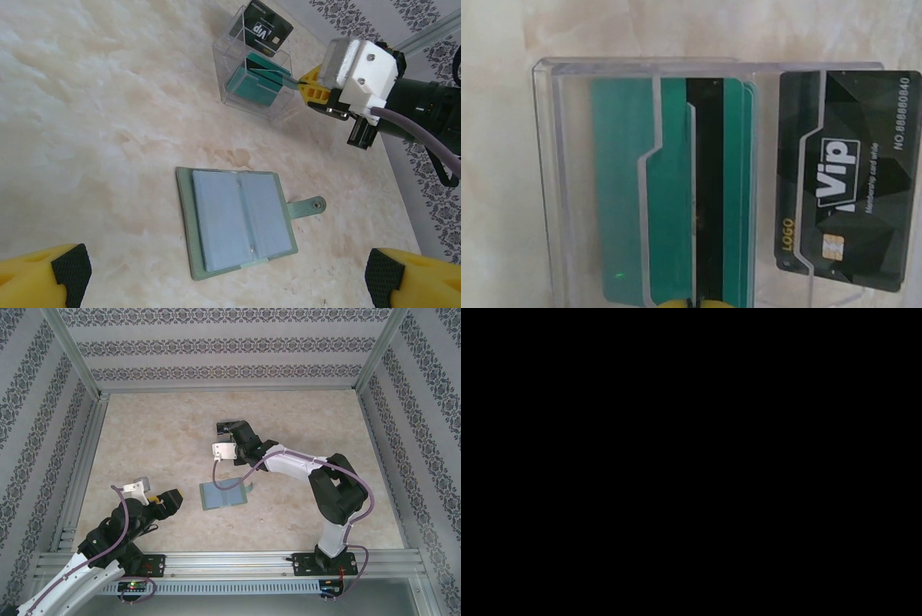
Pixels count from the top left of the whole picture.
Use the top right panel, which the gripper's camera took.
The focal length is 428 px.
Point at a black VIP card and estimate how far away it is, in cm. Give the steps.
Pixel: (855, 181)
Edge pixels: (843, 280), (853, 71)
Size in the image = √((853 − 843)² + (280 − 71)²) = 209 px
True size ≈ 8.9 cm
Depth = focal length × true size ÷ size in the image = 428 × 8.9 ÷ 209 = 18.2 cm
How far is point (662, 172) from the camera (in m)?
0.142
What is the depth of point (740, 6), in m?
0.199
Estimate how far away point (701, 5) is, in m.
0.183
